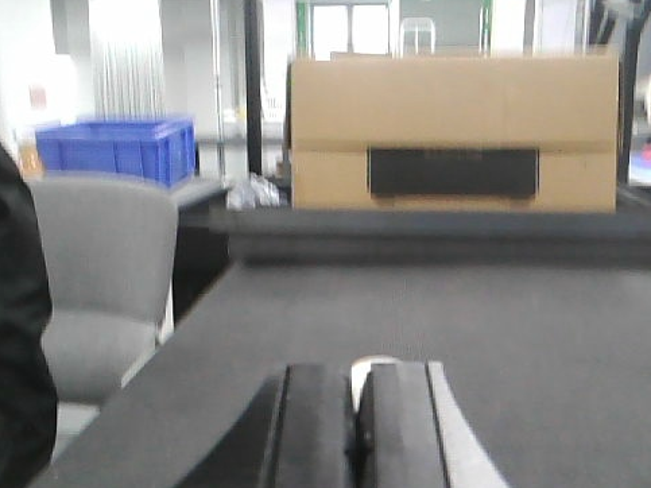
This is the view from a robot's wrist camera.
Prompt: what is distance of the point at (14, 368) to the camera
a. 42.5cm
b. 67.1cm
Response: b.

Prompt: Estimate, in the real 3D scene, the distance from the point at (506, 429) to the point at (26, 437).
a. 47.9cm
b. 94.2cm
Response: a.

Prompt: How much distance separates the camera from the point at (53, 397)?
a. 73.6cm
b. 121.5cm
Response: a.

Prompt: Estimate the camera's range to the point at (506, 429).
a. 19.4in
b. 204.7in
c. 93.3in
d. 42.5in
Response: a.

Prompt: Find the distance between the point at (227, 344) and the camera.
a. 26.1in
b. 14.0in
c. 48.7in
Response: a.

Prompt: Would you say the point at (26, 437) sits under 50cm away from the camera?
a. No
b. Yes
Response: a.

